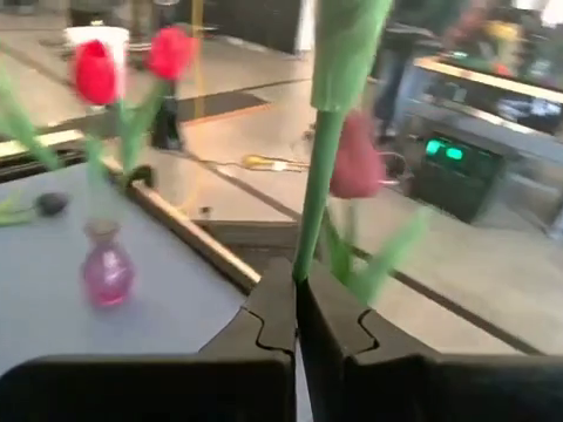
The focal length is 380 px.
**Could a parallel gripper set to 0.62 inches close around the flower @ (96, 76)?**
no

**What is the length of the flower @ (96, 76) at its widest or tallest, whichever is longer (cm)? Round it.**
The longest side of the flower @ (96, 76) is approximately 5 centimeters.

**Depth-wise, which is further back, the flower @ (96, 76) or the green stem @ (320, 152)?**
Of the two, the flower @ (96, 76) and the green stem @ (320, 152), the farther is the flower.

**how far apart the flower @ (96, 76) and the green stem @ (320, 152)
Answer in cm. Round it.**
The direct distance between the flower @ (96, 76) and the green stem @ (320, 152) works out to 26 centimeters.

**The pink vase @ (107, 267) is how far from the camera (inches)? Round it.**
Along the camera's viewing axis, the pink vase @ (107, 267) is 18 inches out.

